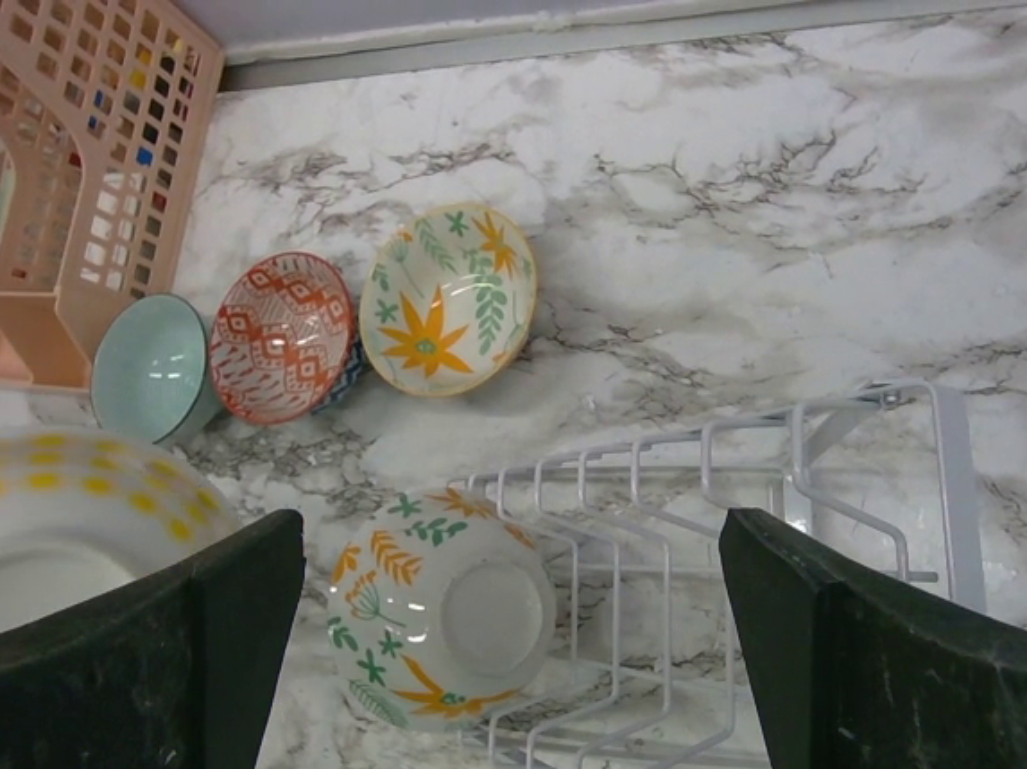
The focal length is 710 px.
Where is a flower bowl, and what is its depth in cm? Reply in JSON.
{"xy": [447, 298], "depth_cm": 47.5}
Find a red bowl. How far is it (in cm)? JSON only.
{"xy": [284, 336], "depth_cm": 51.2}
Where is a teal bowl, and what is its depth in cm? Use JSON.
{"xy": [153, 364], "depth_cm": 53.1}
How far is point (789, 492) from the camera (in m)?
0.39
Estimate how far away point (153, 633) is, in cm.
9.1
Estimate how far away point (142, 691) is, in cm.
8.8
